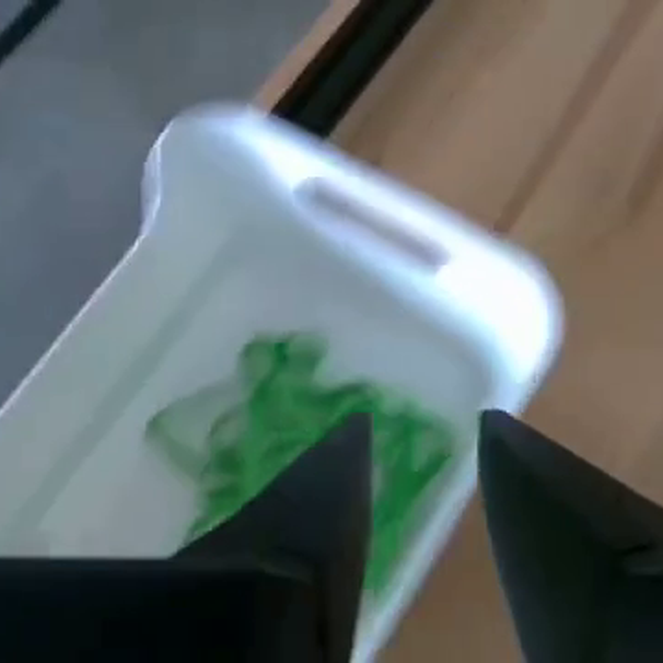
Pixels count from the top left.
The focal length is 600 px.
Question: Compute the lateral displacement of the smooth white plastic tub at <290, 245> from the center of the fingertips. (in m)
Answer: Maybe 0.047 metres left.

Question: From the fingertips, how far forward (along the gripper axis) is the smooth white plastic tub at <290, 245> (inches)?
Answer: 5.8 inches more.

